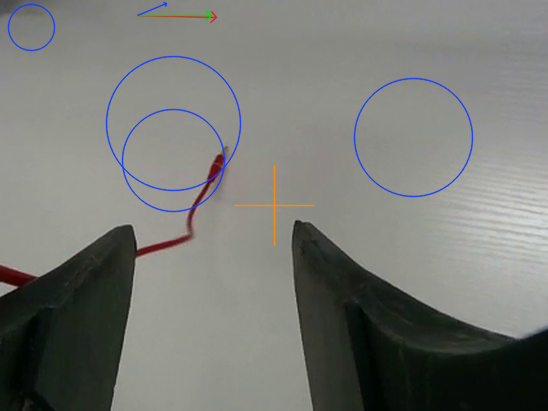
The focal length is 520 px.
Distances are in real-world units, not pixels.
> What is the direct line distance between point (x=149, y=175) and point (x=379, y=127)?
16 cm.
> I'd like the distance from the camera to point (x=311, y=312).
13 cm.
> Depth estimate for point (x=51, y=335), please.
8 cm.
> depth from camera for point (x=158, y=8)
40 cm.
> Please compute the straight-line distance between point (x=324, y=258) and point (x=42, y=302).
6 cm.
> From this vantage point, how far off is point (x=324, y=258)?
12 cm.
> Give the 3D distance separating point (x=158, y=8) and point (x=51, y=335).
37 cm.
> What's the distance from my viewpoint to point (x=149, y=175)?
36 cm.
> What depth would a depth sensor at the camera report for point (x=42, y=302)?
9 cm.
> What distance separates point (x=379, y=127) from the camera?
31 cm.
